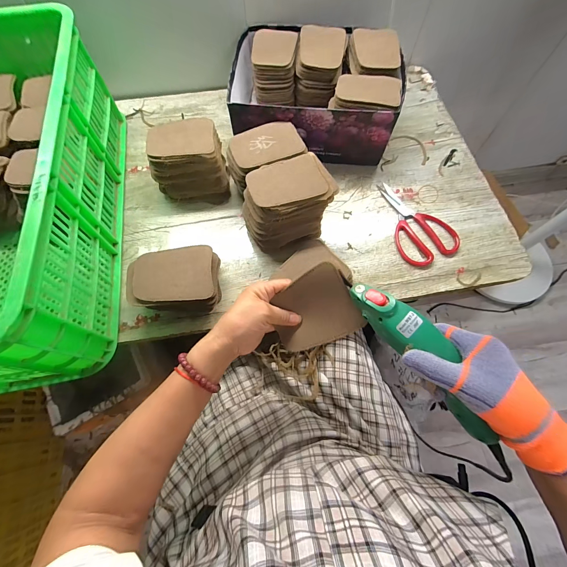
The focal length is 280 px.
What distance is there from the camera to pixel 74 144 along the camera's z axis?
44.0cm

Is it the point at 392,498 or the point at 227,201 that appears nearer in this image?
the point at 392,498

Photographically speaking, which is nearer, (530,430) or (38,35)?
(530,430)

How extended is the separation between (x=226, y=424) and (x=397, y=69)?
71.8 centimetres

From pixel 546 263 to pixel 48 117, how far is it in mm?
1450

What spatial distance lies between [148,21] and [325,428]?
2.893 feet

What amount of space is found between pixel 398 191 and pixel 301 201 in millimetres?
256

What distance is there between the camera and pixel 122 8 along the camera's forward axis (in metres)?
0.59

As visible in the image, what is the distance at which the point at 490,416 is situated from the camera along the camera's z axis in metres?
0.25

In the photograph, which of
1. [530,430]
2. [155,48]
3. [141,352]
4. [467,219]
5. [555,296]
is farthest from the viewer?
[555,296]

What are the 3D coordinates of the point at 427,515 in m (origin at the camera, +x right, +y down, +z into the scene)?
(0.117, 0.189, 0.230)

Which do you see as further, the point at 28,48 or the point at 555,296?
the point at 555,296

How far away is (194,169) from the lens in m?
0.51

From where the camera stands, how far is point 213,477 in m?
0.39

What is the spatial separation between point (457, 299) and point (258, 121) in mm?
940

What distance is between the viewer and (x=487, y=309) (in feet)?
3.39

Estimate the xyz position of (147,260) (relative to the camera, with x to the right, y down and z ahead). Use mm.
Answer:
(-211, -36, 439)

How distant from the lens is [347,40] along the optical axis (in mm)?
577

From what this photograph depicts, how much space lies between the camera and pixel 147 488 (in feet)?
0.92

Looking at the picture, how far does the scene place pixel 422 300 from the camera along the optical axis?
1077 mm

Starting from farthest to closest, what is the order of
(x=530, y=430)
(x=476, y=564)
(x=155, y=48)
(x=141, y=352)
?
(x=141, y=352) > (x=155, y=48) > (x=530, y=430) > (x=476, y=564)

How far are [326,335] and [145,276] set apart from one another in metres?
0.28

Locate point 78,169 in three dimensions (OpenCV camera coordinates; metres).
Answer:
(-0.316, -0.176, 0.436)
